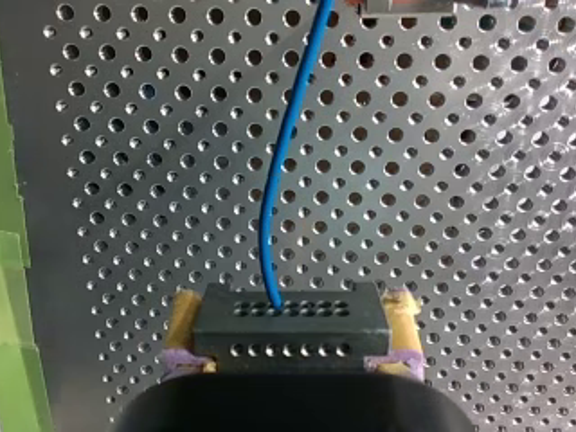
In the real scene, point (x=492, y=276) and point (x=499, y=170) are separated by 0.073 m, point to point.
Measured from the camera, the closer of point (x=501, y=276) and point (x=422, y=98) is point (x=422, y=98).
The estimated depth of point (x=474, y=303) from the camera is 0.351 m.
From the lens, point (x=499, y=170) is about 0.311 m away.
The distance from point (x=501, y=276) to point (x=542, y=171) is 0.073 m.
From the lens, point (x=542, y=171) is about 0.303 m away.
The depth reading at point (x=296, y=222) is 0.331 m.
